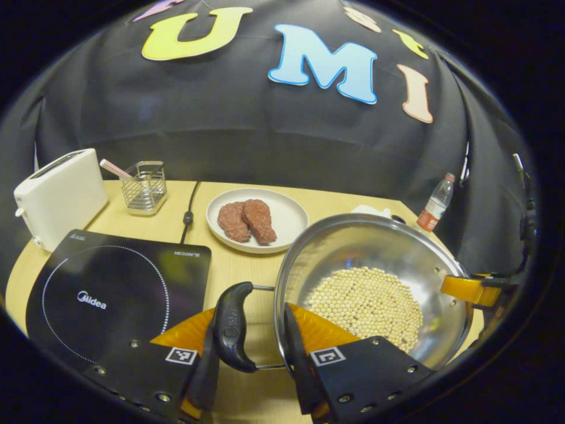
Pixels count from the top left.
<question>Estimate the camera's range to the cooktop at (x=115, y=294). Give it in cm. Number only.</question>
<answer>13.1</answer>
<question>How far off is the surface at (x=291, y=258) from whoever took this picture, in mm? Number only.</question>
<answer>162</answer>
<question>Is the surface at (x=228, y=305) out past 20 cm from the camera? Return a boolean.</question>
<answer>false</answer>
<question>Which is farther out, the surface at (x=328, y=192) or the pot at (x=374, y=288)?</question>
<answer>surface at (x=328, y=192)</answer>
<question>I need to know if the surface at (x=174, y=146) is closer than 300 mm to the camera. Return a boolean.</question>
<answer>false</answer>
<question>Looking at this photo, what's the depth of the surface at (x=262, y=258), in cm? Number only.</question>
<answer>31.3</answer>
